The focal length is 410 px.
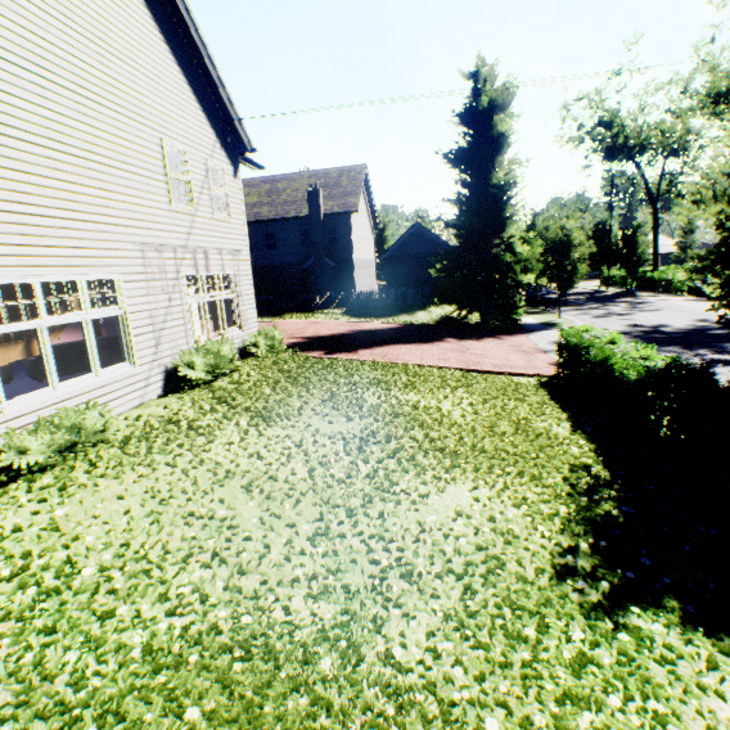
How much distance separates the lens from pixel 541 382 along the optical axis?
13.6 meters

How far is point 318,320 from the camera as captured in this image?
996 inches

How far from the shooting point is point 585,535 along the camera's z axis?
5.73m

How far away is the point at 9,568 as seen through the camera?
176 inches

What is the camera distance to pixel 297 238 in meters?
31.6

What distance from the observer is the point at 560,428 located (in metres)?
9.57

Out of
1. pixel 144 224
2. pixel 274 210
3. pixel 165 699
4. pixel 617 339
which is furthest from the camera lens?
pixel 274 210

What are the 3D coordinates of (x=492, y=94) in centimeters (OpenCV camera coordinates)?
(671, -1423, 2127)

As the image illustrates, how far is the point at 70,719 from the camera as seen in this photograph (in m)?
3.14

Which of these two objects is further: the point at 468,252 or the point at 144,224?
the point at 468,252

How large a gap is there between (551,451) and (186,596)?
6.75 meters

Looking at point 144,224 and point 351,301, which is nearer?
point 144,224

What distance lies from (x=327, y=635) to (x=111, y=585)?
2409mm

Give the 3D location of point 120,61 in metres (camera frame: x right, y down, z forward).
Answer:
(-5.23, -6.50, 8.45)

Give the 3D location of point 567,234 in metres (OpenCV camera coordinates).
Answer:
(12.29, -7.96, 25.03)

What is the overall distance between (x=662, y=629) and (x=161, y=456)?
6.84 meters

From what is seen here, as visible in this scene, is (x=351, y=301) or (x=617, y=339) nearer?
(x=617, y=339)

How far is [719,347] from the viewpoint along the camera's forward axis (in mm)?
17001

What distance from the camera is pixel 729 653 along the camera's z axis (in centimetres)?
407

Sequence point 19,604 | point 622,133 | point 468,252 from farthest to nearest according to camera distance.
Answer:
point 622,133, point 468,252, point 19,604

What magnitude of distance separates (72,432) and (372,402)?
6.15 meters

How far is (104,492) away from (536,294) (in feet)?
110

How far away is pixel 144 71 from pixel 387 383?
973cm
